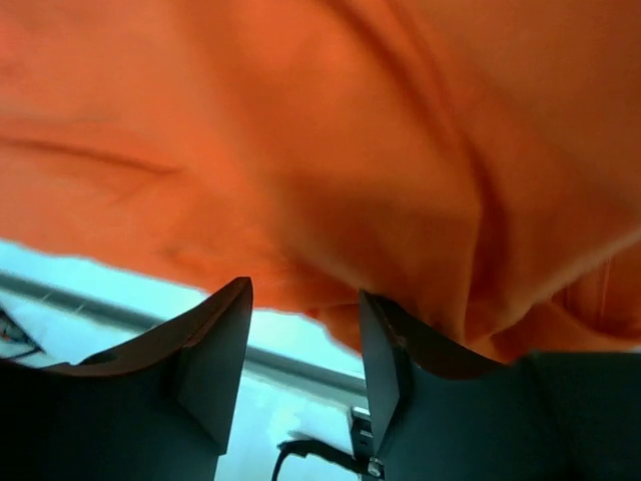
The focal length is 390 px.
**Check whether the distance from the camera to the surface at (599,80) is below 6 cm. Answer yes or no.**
No

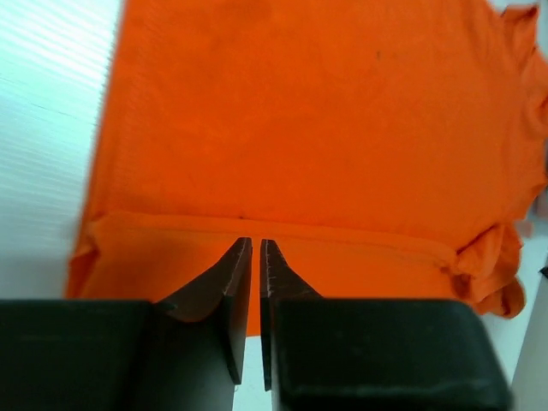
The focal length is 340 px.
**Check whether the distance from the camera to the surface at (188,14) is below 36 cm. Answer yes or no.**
Yes

